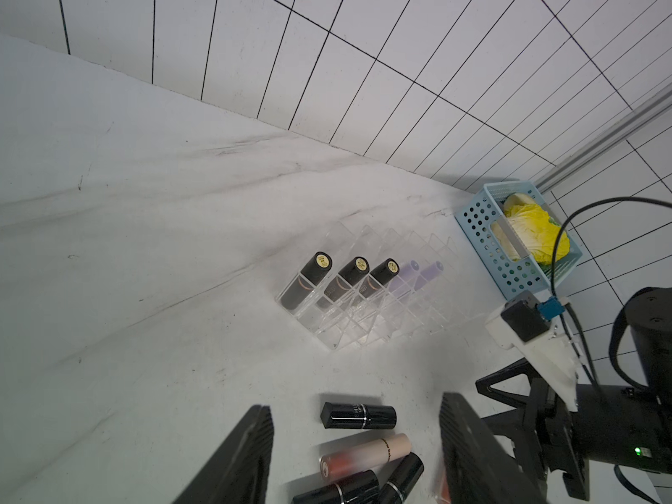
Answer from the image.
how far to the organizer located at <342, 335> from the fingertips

~22.2 cm

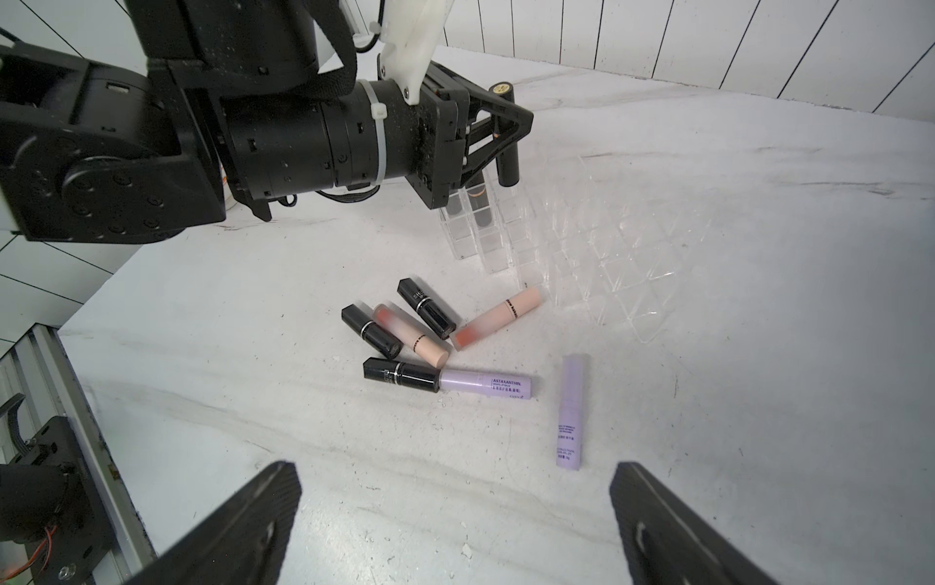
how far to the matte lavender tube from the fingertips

~19.6 cm

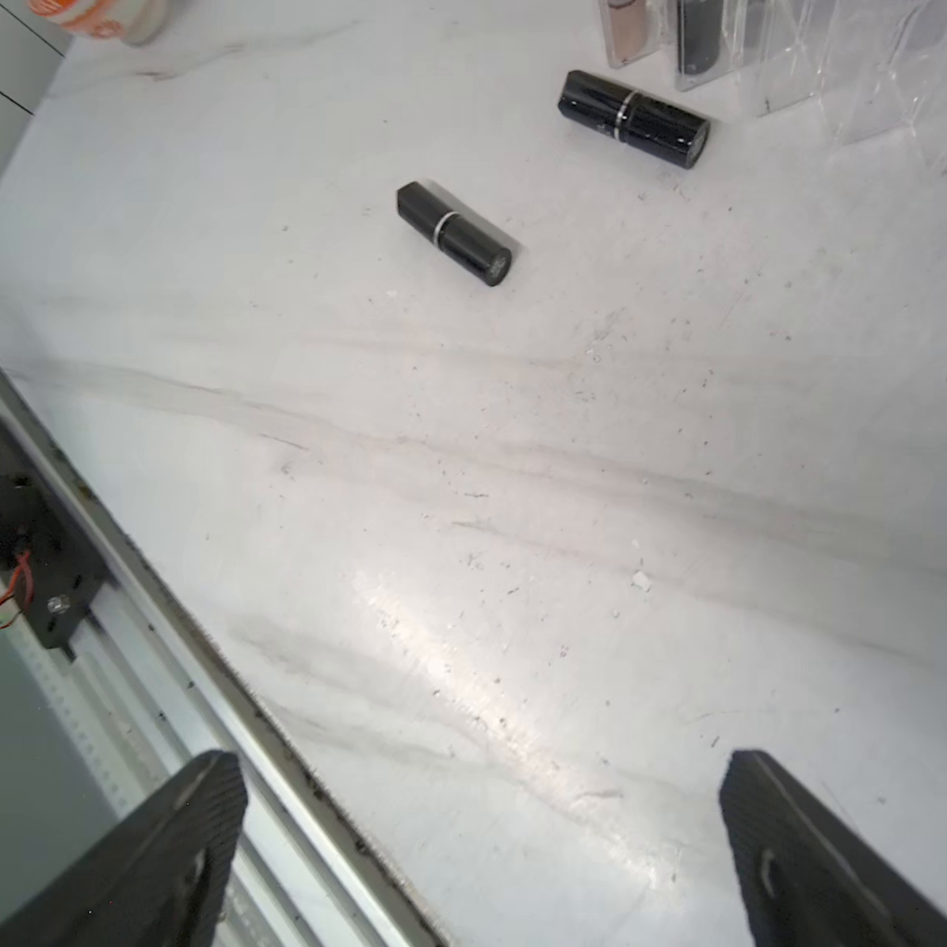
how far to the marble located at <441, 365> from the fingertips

~22.9 cm

